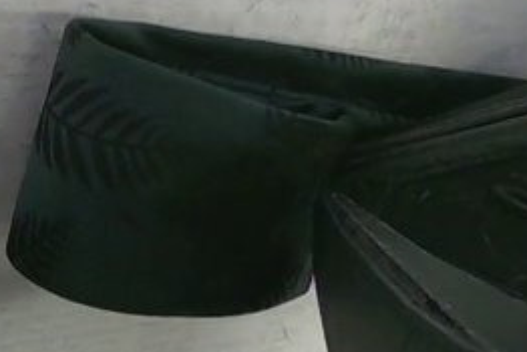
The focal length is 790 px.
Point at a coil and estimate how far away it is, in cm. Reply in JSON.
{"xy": [159, 200], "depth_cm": 13.6}
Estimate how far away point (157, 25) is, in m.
0.16
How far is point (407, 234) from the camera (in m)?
0.16
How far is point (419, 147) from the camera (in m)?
0.16
